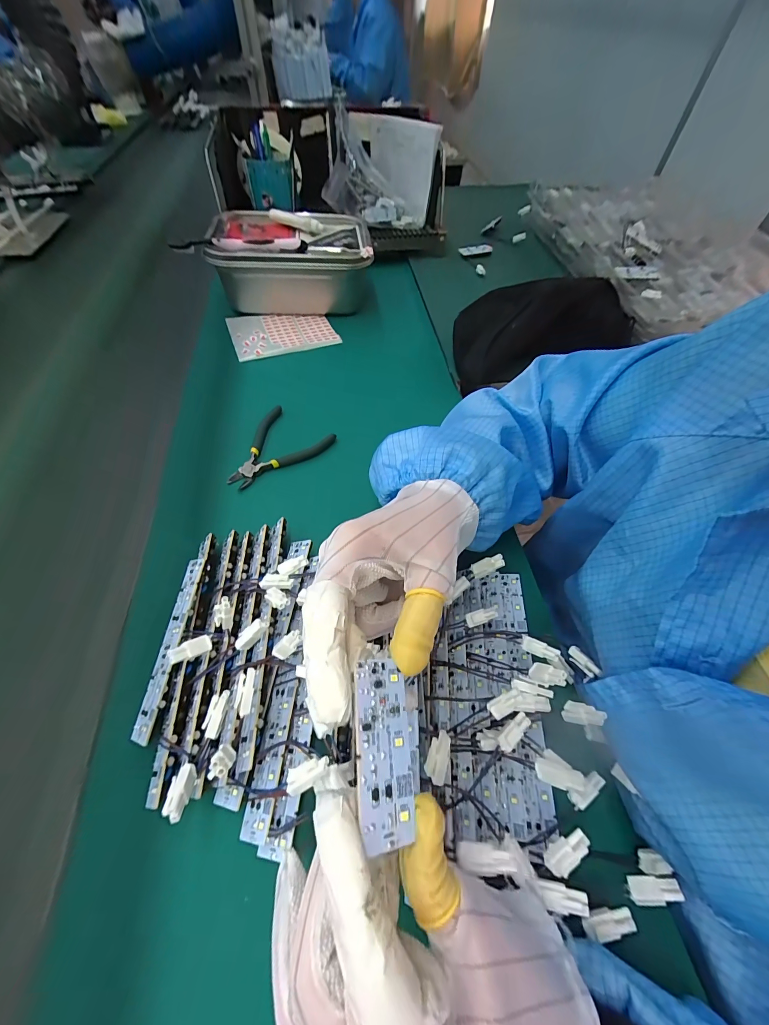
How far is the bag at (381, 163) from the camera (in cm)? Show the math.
Opposite edges: (391, 107), (372, 227)
Real span ~ 23.0 cm
Span in pixels = sqrt((391 - 372)**2 + (227 - 107)**2) = 121 px
Focal length ~ 350 px
Depth = focal length * real span / span in pixels = 350 * 23.0 / 121 = 66.5 cm
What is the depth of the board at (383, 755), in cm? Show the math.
Opposite edges: (380, 653), (386, 853)
Real span ~ 8.0 cm
Span in pixels = sqrt((386 - 380)**2 + (853 - 653)**2) = 200 px
Depth = focal length * real span / span in pixels = 350 * 8.0 / 200 = 14.0 cm
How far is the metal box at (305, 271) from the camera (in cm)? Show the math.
Opposite edges: (202, 253), (373, 256)
Real span ~ 27.8 cm
Span in pixels = sqrt((373 - 202)**2 + (256 - 253)**2) = 171 px
Depth = focal length * real span / span in pixels = 350 * 27.8 / 171 = 56.9 cm
